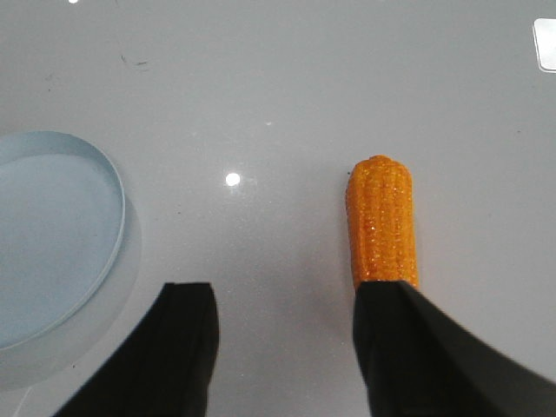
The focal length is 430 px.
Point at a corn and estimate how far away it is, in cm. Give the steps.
Position in the image: (379, 203)
Edges: (348, 224), (412, 220)
Span in pixels = √((412 - 348)² + (224 - 220)²) = 64 px
True span ≈ 4.3 cm
Depth = focal length × true span / span in pixels = 430 × 4.3 / 64 = 28.9 cm
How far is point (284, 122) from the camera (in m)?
0.382
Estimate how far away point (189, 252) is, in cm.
33.1
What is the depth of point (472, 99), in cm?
37.7
